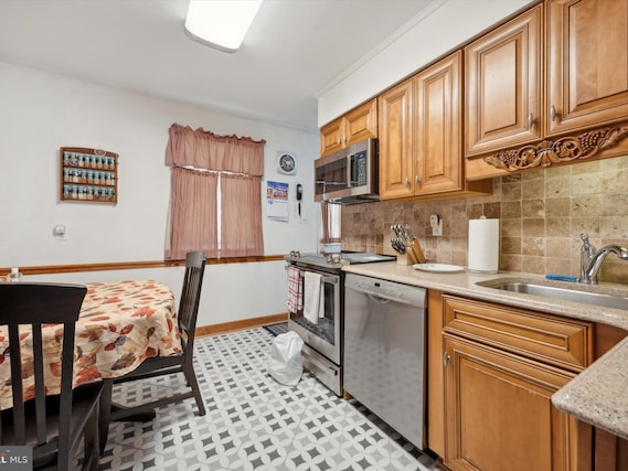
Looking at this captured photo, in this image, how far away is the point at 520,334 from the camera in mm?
1068

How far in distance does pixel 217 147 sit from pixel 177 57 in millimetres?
964

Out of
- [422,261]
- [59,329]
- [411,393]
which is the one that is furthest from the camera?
[422,261]

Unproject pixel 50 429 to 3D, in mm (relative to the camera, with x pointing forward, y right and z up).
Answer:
(913, -866, -638)

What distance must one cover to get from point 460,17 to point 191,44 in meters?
1.74

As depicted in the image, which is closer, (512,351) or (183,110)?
(512,351)

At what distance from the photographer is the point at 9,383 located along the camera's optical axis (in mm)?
954

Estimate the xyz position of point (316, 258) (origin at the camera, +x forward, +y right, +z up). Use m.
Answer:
(2.24, 0.01, -0.19)

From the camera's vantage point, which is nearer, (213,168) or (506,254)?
(506,254)

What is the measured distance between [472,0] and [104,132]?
2.94 metres

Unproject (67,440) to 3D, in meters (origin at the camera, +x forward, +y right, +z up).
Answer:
(0.86, -0.76, -0.64)

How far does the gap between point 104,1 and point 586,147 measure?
2.55 m

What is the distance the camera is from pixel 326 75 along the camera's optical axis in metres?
2.41

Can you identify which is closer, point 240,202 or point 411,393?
point 411,393

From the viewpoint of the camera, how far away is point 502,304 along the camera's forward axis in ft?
3.69

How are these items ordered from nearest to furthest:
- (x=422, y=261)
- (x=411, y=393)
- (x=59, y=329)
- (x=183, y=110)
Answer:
(x=59, y=329) < (x=411, y=393) < (x=422, y=261) < (x=183, y=110)

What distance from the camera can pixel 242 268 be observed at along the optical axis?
324 centimetres

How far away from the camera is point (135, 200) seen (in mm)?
2675

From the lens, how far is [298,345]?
2.18 meters

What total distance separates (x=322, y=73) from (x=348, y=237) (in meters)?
1.48

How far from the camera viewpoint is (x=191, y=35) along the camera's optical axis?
1.80 metres

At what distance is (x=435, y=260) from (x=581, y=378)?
1.57 m

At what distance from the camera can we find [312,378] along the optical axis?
218 cm
